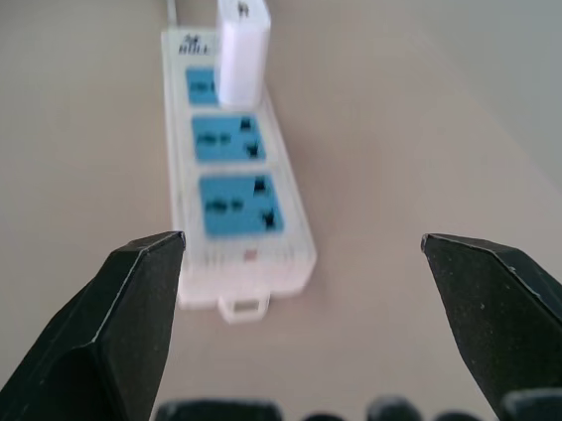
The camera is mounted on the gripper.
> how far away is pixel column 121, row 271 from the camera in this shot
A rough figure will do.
Seen from the camera, pixel column 121, row 271 lies at a depth of 3 inches.
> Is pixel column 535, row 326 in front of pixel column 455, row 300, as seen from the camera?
Yep.
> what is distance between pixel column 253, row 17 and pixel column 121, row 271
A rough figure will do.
The 3D distance between pixel column 253, row 17 and pixel column 121, row 271 comes to 7 inches.
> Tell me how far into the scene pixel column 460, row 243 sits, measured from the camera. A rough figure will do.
The z-distance from the camera to pixel column 460, row 243 is 3 inches.
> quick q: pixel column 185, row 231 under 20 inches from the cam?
Yep.
